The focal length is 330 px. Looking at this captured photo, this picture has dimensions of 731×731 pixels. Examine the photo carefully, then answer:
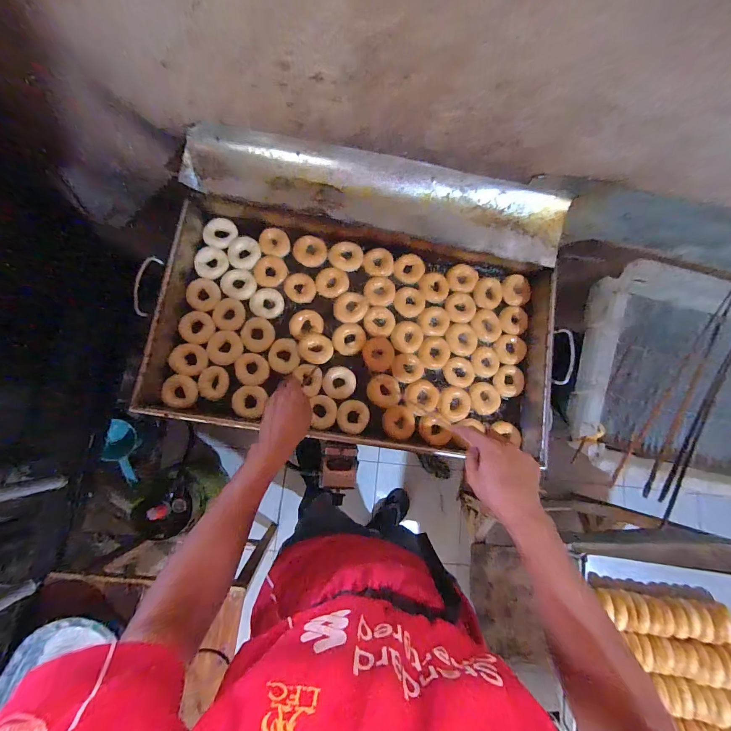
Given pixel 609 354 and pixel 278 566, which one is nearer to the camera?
pixel 278 566

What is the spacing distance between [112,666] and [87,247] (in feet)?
2.580

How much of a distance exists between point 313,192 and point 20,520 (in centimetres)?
87.4

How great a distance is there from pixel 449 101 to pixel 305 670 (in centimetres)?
77.0

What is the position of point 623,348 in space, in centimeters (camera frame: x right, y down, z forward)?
(65.1, -4.2, 84.5)

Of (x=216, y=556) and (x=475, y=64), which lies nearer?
(x=216, y=556)

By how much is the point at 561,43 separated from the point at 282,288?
62.6 cm

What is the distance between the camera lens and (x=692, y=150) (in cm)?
69.8

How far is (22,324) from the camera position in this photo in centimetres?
64.6

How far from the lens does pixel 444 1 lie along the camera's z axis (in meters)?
0.450

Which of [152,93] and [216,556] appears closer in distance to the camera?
[216,556]

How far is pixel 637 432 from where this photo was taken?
2.741 ft

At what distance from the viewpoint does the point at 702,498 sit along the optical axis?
96.9 centimetres

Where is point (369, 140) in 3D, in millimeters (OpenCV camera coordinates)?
(7, -436, 648)

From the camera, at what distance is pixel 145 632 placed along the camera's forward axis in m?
0.346

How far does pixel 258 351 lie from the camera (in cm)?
74.7

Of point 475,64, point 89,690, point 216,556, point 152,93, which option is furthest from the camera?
point 152,93

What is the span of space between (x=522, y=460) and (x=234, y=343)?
1.998ft

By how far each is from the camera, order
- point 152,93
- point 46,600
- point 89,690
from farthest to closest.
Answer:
1. point 46,600
2. point 152,93
3. point 89,690

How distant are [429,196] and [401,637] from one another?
768mm

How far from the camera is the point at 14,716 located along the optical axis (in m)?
0.236

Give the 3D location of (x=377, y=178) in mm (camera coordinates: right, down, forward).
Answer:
(25, -399, 714)

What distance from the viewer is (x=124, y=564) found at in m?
0.999
